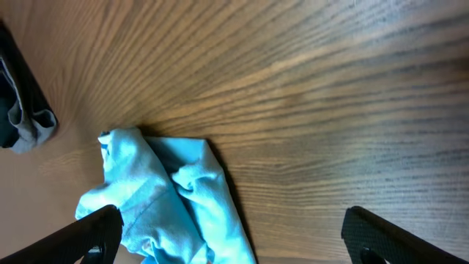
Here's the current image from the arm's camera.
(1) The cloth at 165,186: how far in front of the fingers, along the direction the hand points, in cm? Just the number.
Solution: 10.6
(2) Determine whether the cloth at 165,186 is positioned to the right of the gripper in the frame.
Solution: No.
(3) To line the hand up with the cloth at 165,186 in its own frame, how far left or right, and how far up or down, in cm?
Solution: 6.3 left / 6.6 down
